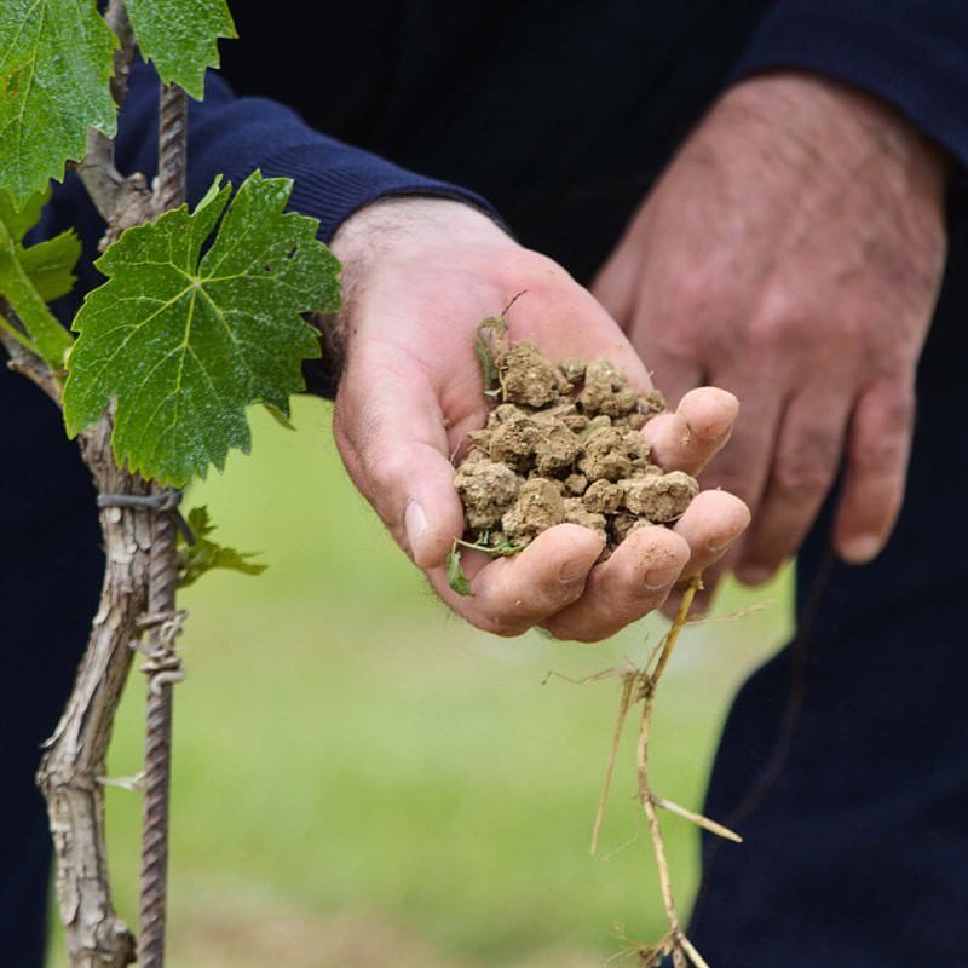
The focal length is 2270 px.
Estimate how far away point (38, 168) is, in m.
0.62
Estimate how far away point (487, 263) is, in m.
0.76
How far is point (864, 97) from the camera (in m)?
0.95
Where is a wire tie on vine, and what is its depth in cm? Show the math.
Pixel: (153, 505)
Opposite edges: (99, 494), (188, 523)
Apparent span = sqrt((188 - 99)**2 + (523 - 494)**2) = 94 px
Physical span ~ 2.8 cm
Distance from the camera = focal length * physical span / apparent span = 2270 * 2.8 / 94 = 67.6 cm
